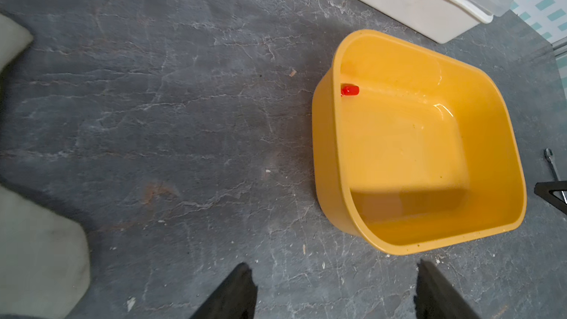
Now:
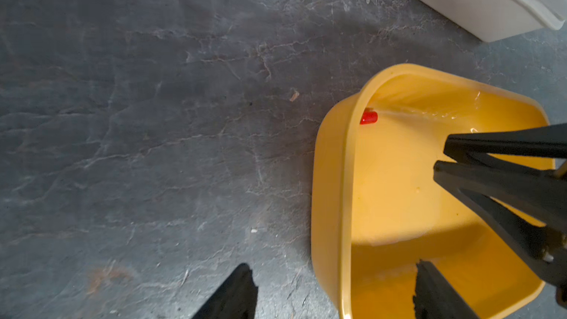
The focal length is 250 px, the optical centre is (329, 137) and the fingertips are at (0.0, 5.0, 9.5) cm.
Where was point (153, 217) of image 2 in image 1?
[191, 151]
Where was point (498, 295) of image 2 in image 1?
[483, 225]
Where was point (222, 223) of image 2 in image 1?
[243, 162]
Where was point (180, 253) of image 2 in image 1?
[211, 181]
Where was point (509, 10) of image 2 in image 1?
[448, 11]
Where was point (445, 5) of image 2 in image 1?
[401, 14]
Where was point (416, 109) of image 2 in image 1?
[390, 85]
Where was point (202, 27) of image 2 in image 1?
[224, 23]
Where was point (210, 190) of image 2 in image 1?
[233, 135]
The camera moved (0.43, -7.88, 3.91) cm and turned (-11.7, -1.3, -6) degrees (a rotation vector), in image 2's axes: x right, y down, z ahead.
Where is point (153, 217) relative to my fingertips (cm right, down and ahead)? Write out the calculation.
In image 1: (191, 151)
Lens distortion: small
Corrected for the turn = (191, 151) rotated by (11.7, 1.3, 6) degrees = (198, 86)
Shift in y = 86 - 217 = -131 px
Pixels from centre = 86 - 137 = -51 px
Depth = (focal length * move down - pixels from centre * move ahead) / shift = (250 * (-7.88) - (-51) * 3.91) / (-131) = (-1970 - (-199.41)) / (-131) = -1770.59 / (-131) = 13.5 cm
Right of the camera ≈ -9.6 cm
Down from the camera ≈ 4.1 cm
Offset = (right, down, depth) - fingertips = (-9.6, 4.1, 13.5) - (0.0, 5.0, 9.5) = (-9.6, -0.9, 4.0) cm
Between the fingers? no
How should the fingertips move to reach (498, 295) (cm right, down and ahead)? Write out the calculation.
In image 1: (483, 225)
Lens distortion: small
Corrected for the turn = (483, 225) rotated by (11.7, 1.3, 6) degrees = (475, 187)
Shift in y = 187 - 295 = -108 px
Pixels from centre = 187 - 137 = 50 px
Depth = (focal length * move down - pixels from centre * move ahead) / shift = (250 * (-7.88) - 50 * 3.91) / (-108) = (-1970 - 195.5) / (-108) = -2165.5 / (-108) = 20.1 cm
Right of the camera ≈ 13.6 cm
Down from the camera ≈ 11.9 cm
Offset = (right, down, depth) - fingertips = (13.6, 11.9, 20.1) - (0.0, 5.0, 9.5) = (13.6, 6.9, 10.6) cm
Between the fingers? no
